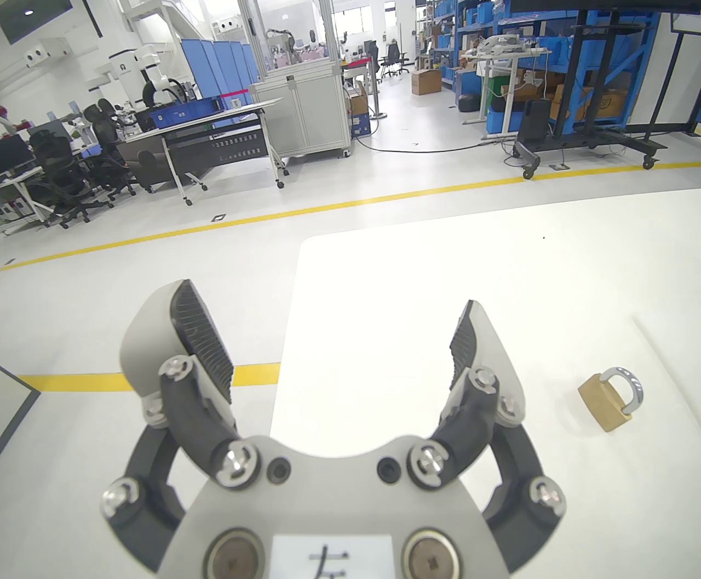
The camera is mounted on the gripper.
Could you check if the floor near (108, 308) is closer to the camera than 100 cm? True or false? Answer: false
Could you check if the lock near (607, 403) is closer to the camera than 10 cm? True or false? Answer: false
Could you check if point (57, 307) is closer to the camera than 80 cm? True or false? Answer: false
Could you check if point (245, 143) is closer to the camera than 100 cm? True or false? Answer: false
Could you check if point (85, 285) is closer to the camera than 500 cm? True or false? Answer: true
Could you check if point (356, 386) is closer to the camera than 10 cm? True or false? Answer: false
